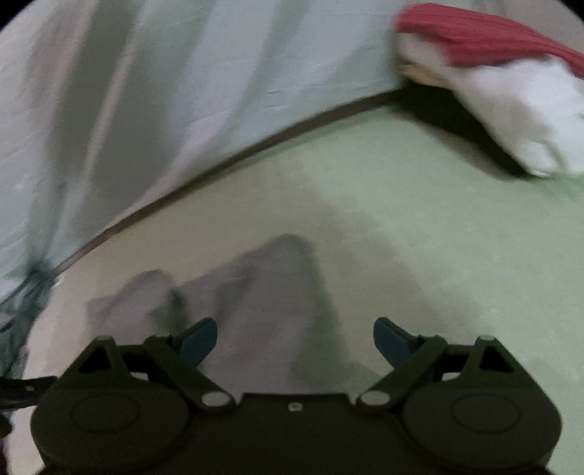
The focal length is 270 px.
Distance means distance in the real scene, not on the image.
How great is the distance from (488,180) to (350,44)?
0.318m

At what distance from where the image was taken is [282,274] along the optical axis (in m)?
0.276

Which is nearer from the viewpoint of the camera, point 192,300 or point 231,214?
point 192,300

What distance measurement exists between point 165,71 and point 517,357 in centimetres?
55.4

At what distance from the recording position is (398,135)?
1.340ft

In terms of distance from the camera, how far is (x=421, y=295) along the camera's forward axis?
0.675ft

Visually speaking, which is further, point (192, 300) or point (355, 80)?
point (355, 80)

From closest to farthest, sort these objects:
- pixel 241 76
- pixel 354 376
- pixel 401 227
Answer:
pixel 354 376 → pixel 401 227 → pixel 241 76

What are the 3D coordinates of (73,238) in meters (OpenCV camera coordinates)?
(-0.482, -0.033, 0.433)

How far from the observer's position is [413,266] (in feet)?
0.747

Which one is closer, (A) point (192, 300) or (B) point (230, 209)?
(A) point (192, 300)

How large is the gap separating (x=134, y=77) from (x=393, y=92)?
46.0cm

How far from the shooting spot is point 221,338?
248 mm

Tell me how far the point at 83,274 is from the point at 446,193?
732mm

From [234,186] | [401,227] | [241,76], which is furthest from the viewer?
[234,186]

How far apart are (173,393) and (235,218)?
1.173 feet

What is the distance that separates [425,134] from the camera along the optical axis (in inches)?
15.16

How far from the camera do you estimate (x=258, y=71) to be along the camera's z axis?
37.5 centimetres

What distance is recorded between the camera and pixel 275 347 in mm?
223

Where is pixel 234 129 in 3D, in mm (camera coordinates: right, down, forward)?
(-115, -224, 445)

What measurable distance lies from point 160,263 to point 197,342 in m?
0.336

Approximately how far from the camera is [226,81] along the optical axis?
374mm

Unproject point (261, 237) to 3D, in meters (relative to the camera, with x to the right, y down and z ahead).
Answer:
(-0.048, -0.020, 0.342)
